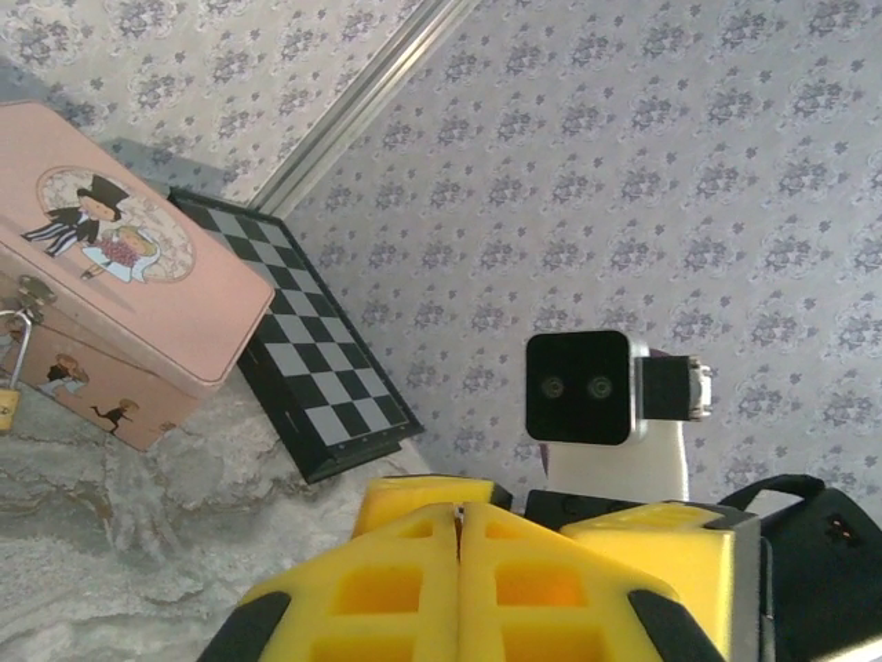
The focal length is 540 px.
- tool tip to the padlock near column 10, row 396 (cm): 36
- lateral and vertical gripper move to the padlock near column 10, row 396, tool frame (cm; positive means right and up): [-27, -11]
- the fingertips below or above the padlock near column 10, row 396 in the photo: below
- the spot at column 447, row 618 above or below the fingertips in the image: below
